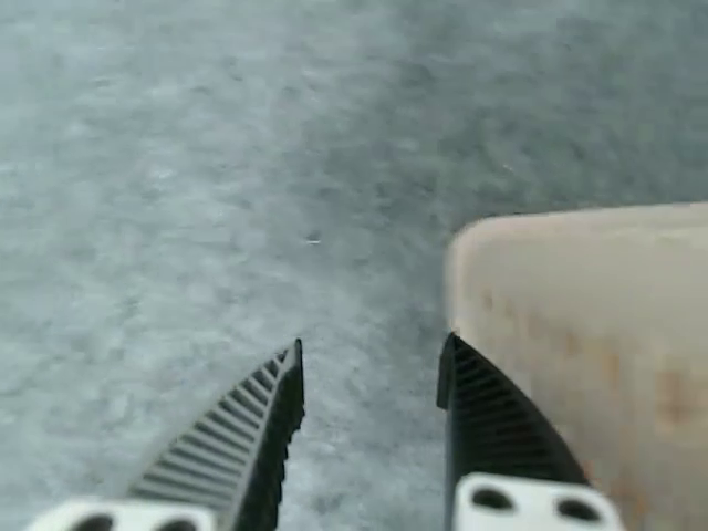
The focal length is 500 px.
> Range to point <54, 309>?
About 15.6 cm from the camera.
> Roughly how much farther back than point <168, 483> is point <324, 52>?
Looks like 6.3 cm.
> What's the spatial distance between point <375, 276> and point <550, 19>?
Looks like 8.8 cm.
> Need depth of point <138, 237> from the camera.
About 15.1 cm.
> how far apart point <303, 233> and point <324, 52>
Just about 5.3 cm.
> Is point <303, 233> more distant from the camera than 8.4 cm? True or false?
True
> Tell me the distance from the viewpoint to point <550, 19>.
I'd estimate 14.2 cm.
